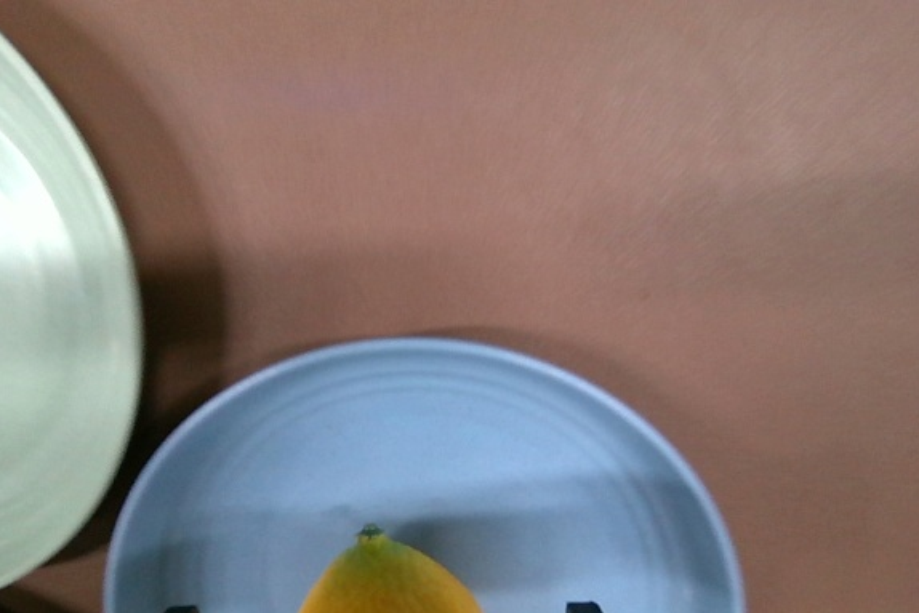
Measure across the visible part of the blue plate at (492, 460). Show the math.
Real span ≈ 19.0 cm
Edge pixels: (109, 553), (734, 553)
Span in pixels = 734 - 109 = 625 px
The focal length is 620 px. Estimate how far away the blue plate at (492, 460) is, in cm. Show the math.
Depth = focal length * real span / span in pixels = 620 * 19.0 / 625 = 18.8 cm
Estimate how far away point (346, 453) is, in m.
0.20
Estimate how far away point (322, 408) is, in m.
0.19
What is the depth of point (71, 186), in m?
0.17
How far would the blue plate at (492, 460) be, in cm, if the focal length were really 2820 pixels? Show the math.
Depth = focal length * real span / span in pixels = 2820 * 19.0 / 625 = 85.7 cm
